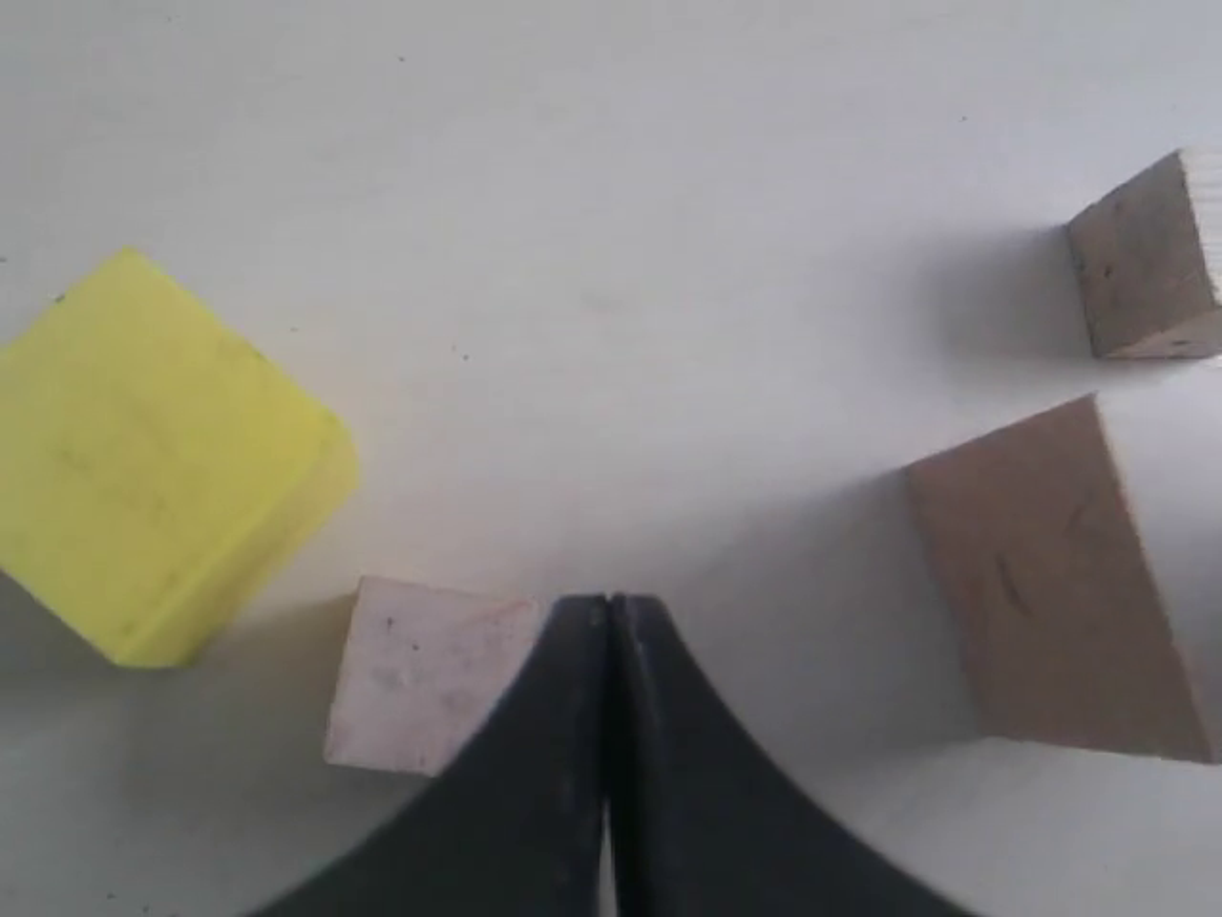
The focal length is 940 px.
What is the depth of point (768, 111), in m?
0.306
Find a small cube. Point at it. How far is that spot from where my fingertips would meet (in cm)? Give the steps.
Where the fingertips would meet: pixel (620, 666), depth ≈ 12.0 cm
Small cube: pixel (1072, 526), depth ≈ 21.6 cm
Forward = object depth − fingertip depth = 21.6 − 12.0 = 9.6 cm
Right of the fingertips ≈ 10.4 cm
Down from the fingertips ≈ -0.7 cm
Straight-line distance = √(forward² + right² + down²) = √(9.6² + 10.4² + (-0.7)²) = 14.2 cm
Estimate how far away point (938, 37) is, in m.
0.330
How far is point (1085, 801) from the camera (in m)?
0.270
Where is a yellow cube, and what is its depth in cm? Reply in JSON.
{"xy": [172, 467], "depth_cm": 17.9}
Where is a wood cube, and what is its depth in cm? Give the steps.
Pixel: (434, 658)
Opposite edges: (419, 772), (447, 591)
Apparent size = √((447 − 419)² + (772 − 591)²) = 183 px
Real size ≈ 3.8 cm
Depth = focal length × real size / apparent size = 940 × 3.8 / 183 = 19.5 cm
